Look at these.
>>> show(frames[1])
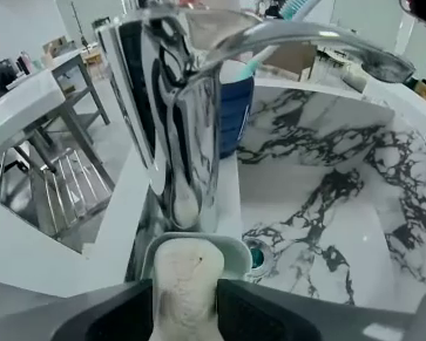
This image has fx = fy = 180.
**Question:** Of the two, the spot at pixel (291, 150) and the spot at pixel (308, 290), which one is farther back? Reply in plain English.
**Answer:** The farther one is the spot at pixel (291, 150).

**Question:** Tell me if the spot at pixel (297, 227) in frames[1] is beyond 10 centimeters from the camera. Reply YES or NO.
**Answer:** YES

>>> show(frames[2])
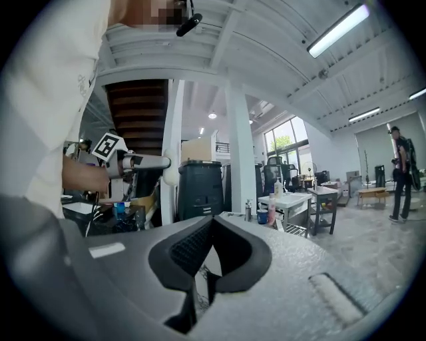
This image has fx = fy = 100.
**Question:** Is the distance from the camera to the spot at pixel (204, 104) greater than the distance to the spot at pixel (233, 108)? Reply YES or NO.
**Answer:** YES

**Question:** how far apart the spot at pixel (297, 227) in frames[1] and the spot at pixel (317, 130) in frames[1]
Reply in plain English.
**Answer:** ~17.0 centimeters

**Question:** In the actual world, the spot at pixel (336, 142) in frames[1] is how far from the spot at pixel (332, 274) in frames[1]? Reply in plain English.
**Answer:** My estimate is 23.3 centimeters.

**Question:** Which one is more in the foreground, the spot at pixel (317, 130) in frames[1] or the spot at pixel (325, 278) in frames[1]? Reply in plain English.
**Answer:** The spot at pixel (325, 278) in frames[1], I think.

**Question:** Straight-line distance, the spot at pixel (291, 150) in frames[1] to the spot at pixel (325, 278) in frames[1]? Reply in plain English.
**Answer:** About 22.7 centimeters apart.

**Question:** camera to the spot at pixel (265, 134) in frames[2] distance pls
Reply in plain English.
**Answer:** The camera is 706.1 centimeters from the spot at pixel (265, 134) in frames[2].

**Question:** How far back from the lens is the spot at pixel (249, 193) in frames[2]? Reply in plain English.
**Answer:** 106.0 centimeters or so.

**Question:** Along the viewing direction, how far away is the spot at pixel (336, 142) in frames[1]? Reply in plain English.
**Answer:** It's about 31.7 centimeters away.

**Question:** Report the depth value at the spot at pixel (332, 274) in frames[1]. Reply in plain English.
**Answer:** Depth: 22.9 centimeters.

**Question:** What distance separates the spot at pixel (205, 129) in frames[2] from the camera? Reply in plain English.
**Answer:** The camera is 626.7 centimeters from the spot at pixel (205, 129) in frames[2].

